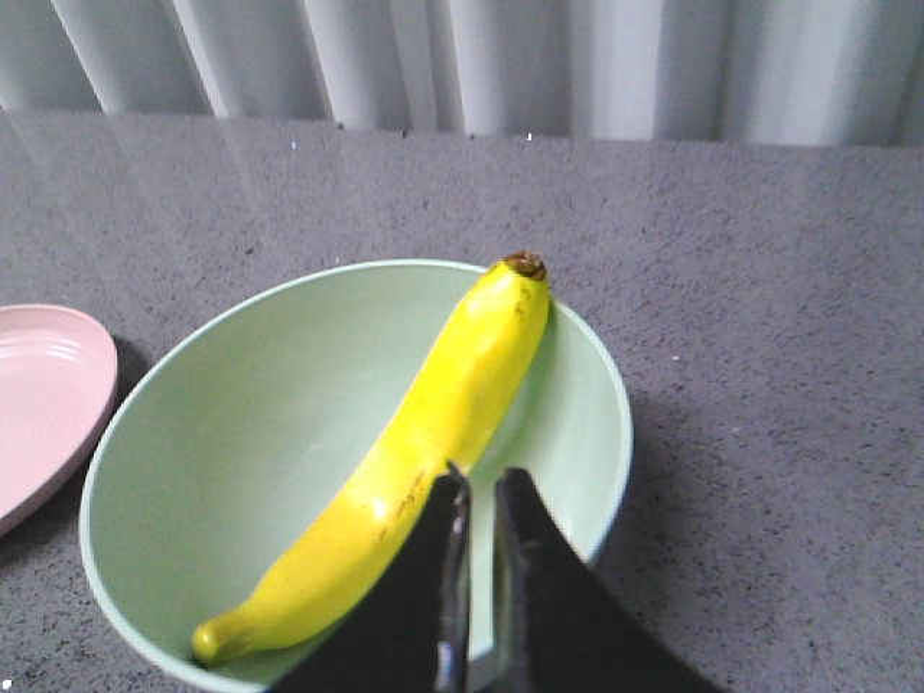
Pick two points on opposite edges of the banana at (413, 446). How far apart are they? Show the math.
Actual size ≈ 17.1 cm
Edges: (248, 653), (546, 283)
Apparent size = √((546 - 248)² + (653 - 283)²) = 475 px
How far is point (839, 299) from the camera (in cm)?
41.8
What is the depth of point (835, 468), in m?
0.332
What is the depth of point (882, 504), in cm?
31.6
